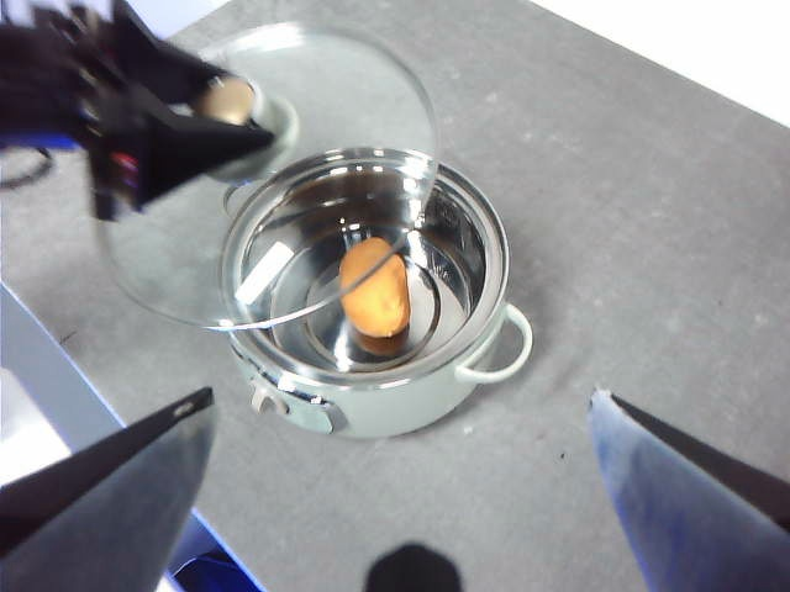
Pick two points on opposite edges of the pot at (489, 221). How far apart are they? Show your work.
True span ≈ 26.0 cm
Edge pixels: (330, 151), (407, 432)
Apparent span = √((407 − 330)² + (432 − 151)²) = 291 px
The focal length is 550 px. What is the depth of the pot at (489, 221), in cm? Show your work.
Distance = focal length × true span ÷ apparent span = 550 × 26.0 ÷ 291 = 49.1 cm
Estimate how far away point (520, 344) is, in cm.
55.8
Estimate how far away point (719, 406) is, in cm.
52.1
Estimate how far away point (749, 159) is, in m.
0.669
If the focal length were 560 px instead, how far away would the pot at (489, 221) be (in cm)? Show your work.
Distance = focal length × true span ÷ apparent span = 560 × 26.0 ÷ 291 = 50.0 cm
